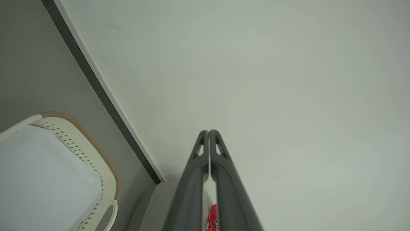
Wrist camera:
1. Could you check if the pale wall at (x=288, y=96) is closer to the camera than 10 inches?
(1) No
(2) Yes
1
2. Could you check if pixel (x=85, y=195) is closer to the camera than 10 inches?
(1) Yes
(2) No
2
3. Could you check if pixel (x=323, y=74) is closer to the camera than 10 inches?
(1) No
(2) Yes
1
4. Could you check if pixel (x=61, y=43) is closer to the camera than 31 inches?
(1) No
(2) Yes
2
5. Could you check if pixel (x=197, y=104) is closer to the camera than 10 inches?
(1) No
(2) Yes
1
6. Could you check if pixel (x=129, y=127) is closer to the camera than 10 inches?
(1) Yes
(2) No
2
